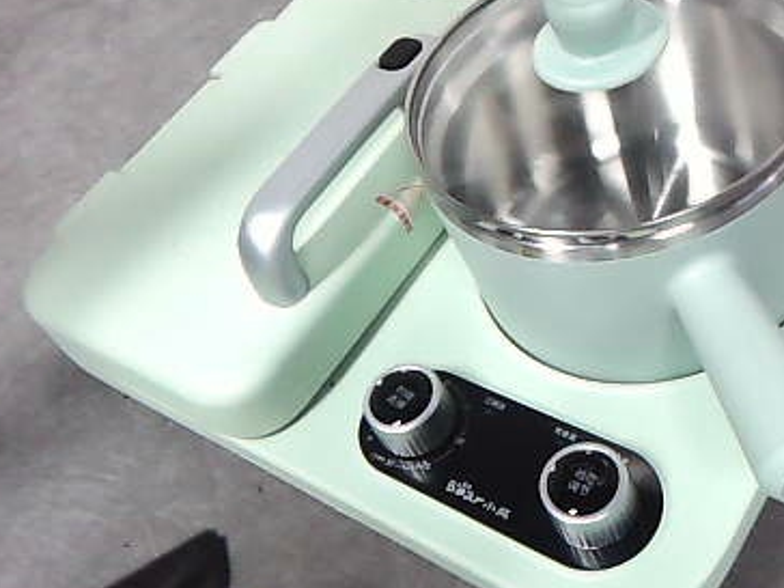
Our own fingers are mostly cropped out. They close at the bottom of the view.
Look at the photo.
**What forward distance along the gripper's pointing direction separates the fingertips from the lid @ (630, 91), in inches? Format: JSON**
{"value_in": 9.9}

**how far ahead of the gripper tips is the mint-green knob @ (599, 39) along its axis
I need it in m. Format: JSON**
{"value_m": 0.238}

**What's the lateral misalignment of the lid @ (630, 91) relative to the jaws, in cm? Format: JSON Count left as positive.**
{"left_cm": -3.4}

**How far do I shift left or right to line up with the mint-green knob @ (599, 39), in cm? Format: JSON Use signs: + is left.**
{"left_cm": -2.2}

